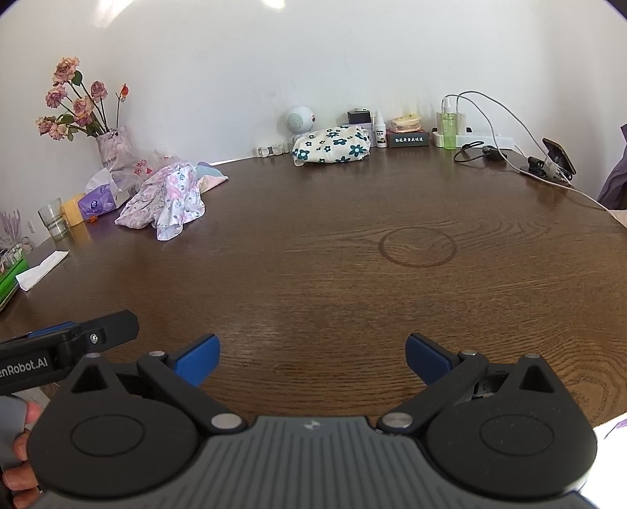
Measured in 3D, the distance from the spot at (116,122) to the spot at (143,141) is 0.135 m.
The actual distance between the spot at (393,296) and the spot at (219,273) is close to 0.173 m.
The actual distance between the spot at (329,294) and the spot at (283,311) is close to 0.039 m.
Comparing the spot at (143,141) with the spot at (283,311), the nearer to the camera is the spot at (283,311).
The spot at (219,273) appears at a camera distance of 0.288 m.
